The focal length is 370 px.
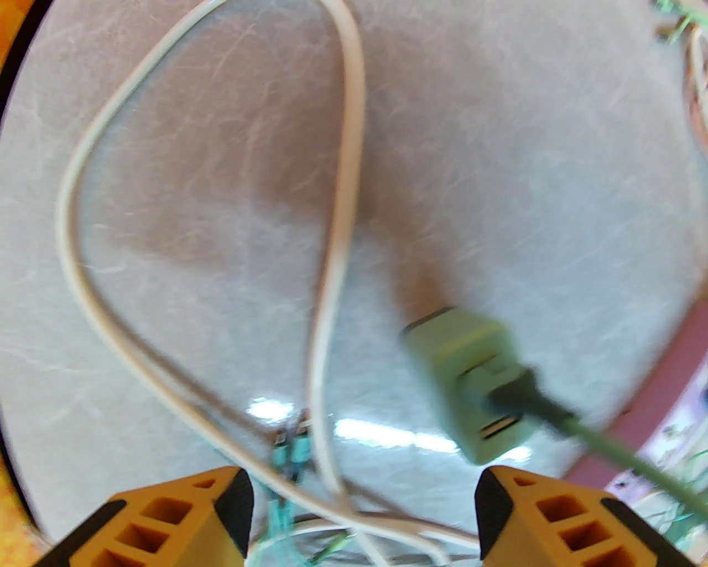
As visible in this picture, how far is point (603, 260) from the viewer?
5.73 inches

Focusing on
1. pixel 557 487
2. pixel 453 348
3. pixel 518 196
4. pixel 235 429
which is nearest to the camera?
pixel 557 487

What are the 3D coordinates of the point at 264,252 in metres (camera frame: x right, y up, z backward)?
(-0.035, 0.017, -0.144)

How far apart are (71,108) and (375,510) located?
26.9cm

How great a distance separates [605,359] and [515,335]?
62 mm

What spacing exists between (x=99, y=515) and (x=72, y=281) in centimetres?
12.9

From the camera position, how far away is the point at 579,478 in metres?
0.173

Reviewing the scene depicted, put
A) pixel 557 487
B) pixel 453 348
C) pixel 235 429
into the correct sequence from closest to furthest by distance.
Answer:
pixel 557 487, pixel 453 348, pixel 235 429

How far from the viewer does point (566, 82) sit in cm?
12.6

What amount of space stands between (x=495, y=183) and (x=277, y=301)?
0.101 meters

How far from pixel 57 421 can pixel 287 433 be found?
163mm

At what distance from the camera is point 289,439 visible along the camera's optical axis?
159 millimetres

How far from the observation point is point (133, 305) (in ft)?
0.490

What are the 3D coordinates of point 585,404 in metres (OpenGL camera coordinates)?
(0.125, -0.058, -0.163)

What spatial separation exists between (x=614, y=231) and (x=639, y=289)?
0.037m

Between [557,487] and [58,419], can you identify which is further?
[58,419]

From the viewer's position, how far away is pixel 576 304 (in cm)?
15.0

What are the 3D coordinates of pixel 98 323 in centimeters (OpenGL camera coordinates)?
(-12.0, -1.3, -14.3)

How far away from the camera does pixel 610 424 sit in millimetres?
167

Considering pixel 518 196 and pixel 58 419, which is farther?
pixel 58 419

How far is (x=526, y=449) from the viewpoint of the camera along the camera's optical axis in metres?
0.169

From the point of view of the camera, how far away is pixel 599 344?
0.510 feet

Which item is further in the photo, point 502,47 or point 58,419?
point 58,419
